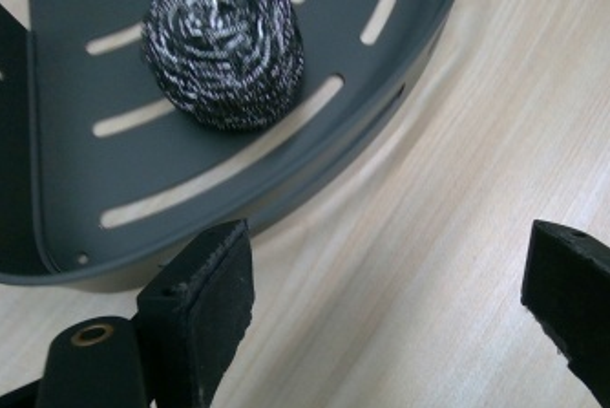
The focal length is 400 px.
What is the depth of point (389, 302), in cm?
15.9
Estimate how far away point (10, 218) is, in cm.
14.2
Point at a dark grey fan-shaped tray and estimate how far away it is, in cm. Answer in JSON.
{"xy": [59, 174], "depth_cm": 16.2}
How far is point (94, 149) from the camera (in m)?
0.166
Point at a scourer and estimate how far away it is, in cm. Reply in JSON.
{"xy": [221, 44], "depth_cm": 13.5}
